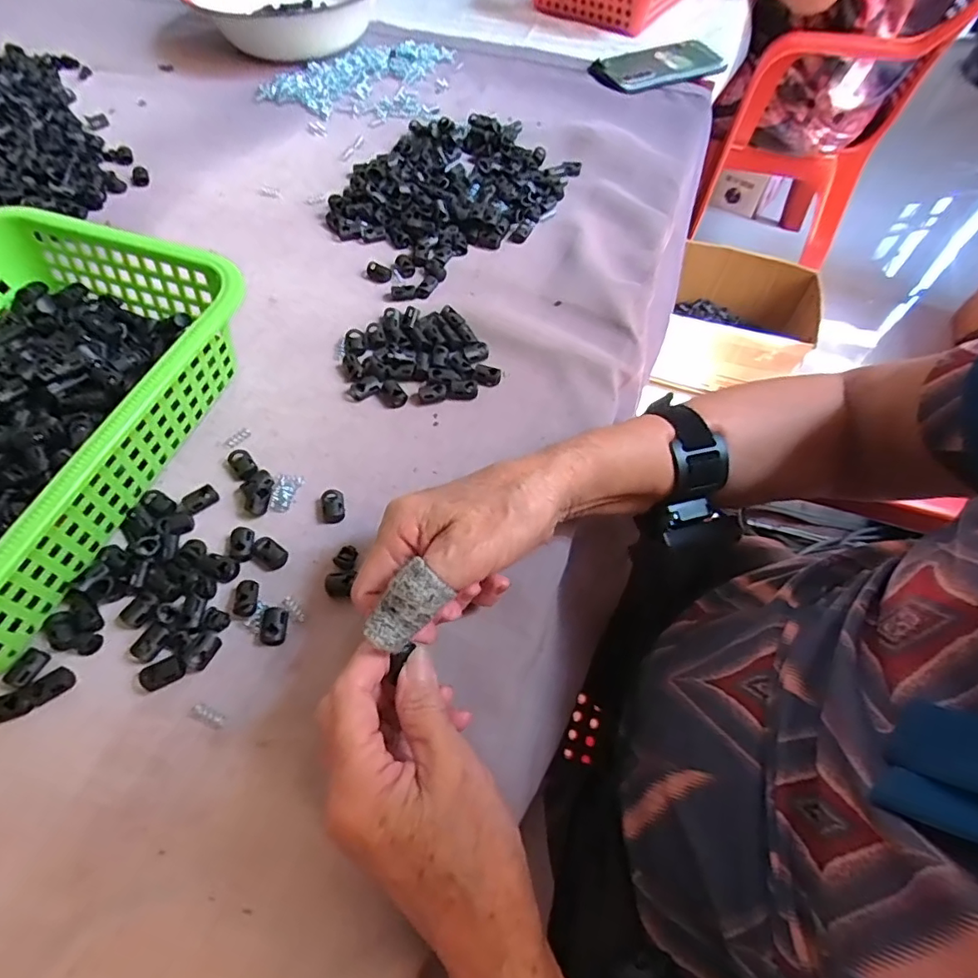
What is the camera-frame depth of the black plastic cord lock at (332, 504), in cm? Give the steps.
Edge pixels: (332, 488), (332, 524)
Physical size across the view ≈ 2.3 cm
Apparent size = 524 - 488 = 36 px
Focal length ≈ 540 px
Depth = focal length * physical size / apparent size = 540 * 2.3 / 36 = 34.5 cm
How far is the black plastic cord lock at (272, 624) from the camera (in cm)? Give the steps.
Edge pixels: (273, 606), (273, 646)
Physical size across the view ≈ 2.2 cm
Apparent size = 646 - 606 = 40 px
Depth = focal length * physical size / apparent size = 540 * 2.2 / 40 = 29.7 cm
